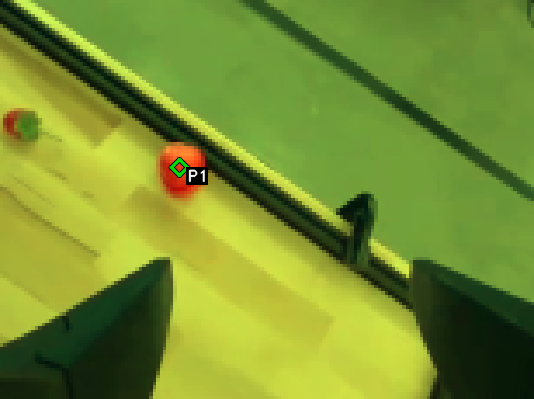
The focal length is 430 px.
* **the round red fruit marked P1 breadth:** 4 centimetres.
